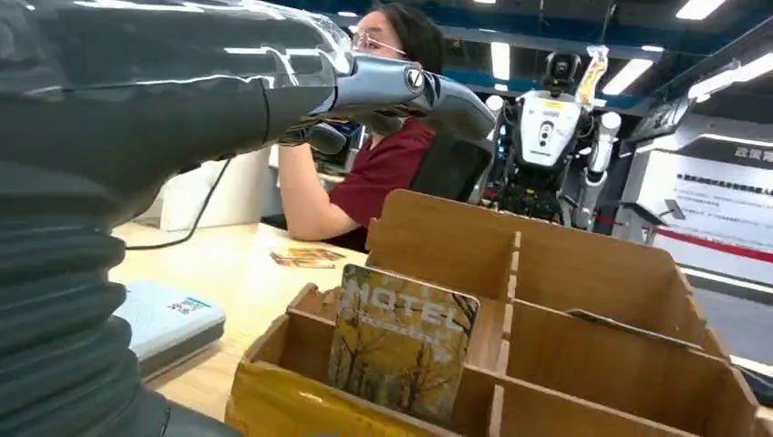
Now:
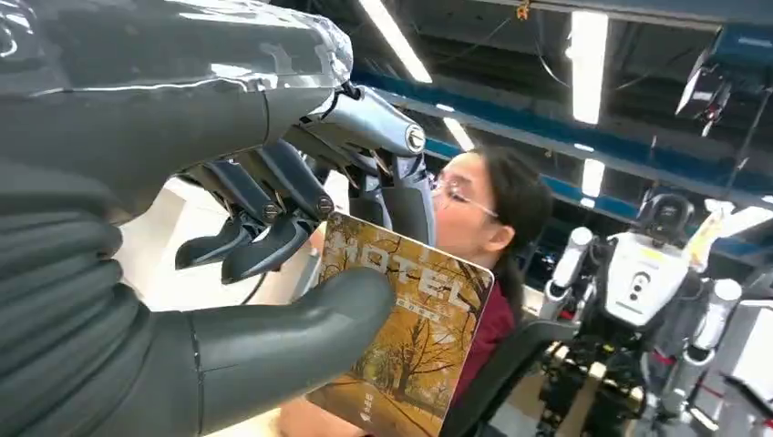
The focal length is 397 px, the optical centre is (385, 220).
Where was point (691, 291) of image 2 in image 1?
[585, 129]
